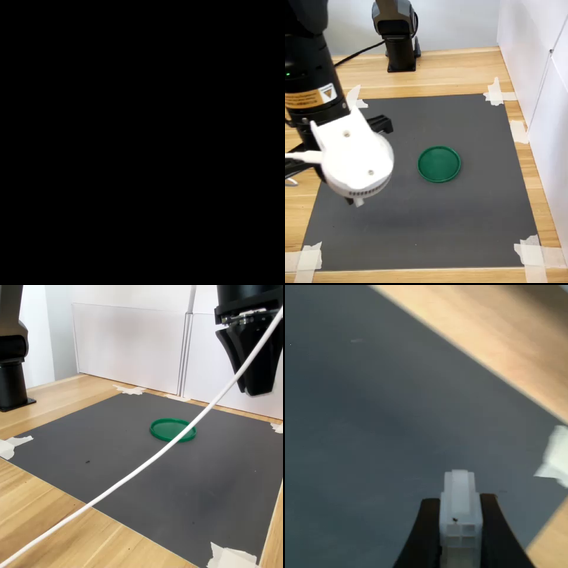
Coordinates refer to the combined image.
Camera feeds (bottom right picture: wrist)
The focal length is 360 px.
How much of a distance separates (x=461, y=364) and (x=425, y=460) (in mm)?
75

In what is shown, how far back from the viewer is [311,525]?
271mm

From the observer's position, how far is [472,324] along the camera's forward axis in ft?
0.798

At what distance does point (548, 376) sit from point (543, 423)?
35mm

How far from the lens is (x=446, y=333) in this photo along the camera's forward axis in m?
0.243

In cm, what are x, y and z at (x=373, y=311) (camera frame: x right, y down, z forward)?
(-3.5, -7.5, 23.7)

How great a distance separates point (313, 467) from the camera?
0.260m

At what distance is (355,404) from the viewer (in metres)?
0.251

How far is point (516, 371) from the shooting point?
25.4 cm

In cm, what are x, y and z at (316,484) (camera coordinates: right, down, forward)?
(-7.9, 4.2, 26.3)

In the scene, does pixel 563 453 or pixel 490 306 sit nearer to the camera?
pixel 490 306

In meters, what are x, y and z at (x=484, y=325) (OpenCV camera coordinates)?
(0.040, -0.069, 0.244)

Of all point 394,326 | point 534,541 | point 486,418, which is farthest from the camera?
point 534,541

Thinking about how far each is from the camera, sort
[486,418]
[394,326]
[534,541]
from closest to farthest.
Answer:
[394,326], [486,418], [534,541]

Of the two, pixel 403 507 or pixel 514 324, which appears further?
pixel 403 507

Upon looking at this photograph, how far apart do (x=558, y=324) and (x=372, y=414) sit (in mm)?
144

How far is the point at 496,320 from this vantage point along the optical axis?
0.244 metres

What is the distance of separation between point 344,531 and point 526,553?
147 mm

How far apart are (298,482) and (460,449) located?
11.8cm

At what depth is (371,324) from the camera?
0.238m

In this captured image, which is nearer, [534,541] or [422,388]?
[422,388]

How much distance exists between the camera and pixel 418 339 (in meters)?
0.243

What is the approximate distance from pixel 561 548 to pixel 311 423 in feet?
0.721
